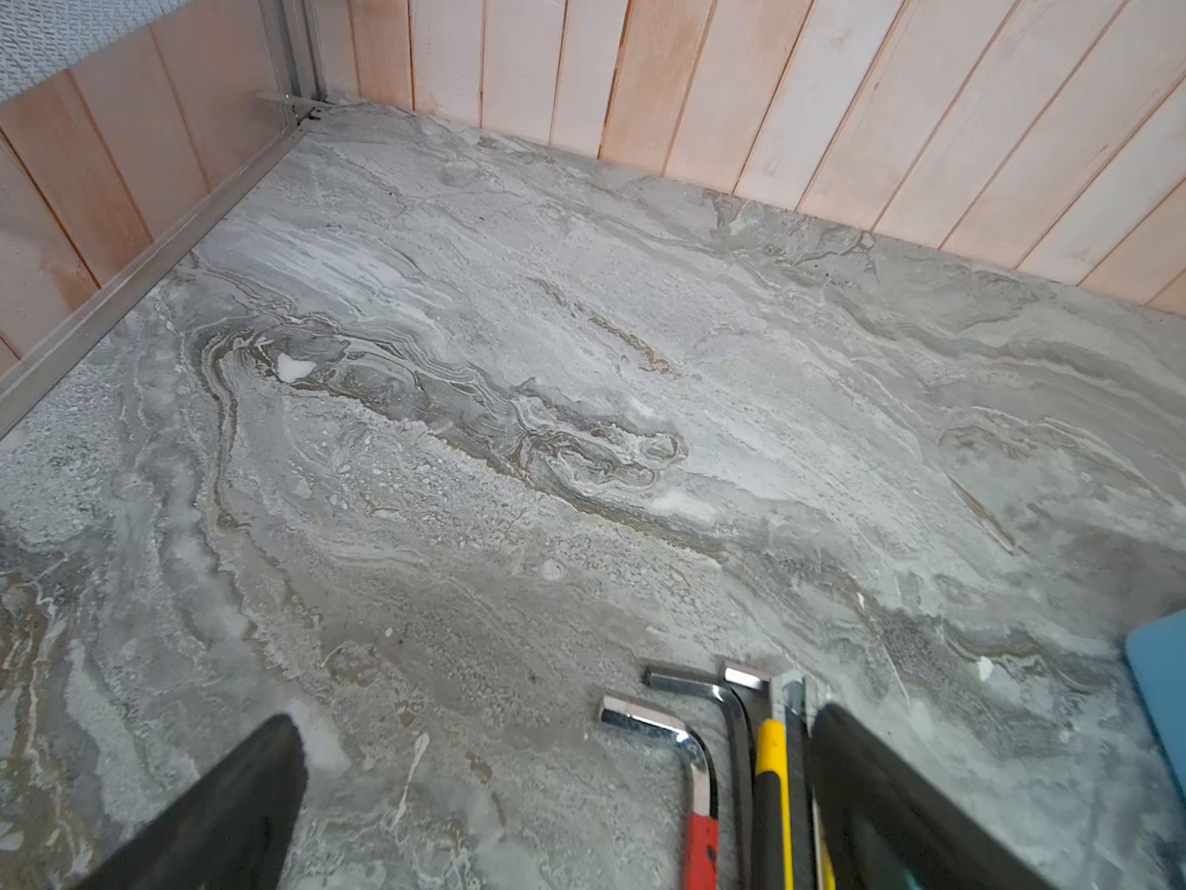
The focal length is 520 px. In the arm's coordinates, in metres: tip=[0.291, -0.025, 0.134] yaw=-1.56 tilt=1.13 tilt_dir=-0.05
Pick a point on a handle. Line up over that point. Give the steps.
Handle: pixel (694, 862)
Spot straight below the gripper: (503, 810)
Error right in the picture ≈ 0.069 m
Error up in the picture ≈ -0.016 m
Picture right, in the arm's axes = (cos(yaw), sin(yaw)) = (cos(-1.56), sin(-1.56)) = (0.011, -1.000)
Picture up, in the arm's axes = (-sin(yaw), cos(yaw)) = (1.000, 0.011)
Move = error right · picture right + error up · picture up = 0.069 · (0.011, -1.000) + (-0.016) · (1.000, 0.011) = (-0.015, -0.069) m
New position = tip + move = (0.291, -0.025) + (-0.015, -0.069) = (0.276, -0.094) m
Distance to move = √((-0.015)² + (-0.069)²) = 0.071 m
Lined up already (within 0.02 m)? 0.071 ≥ 0.02, so no
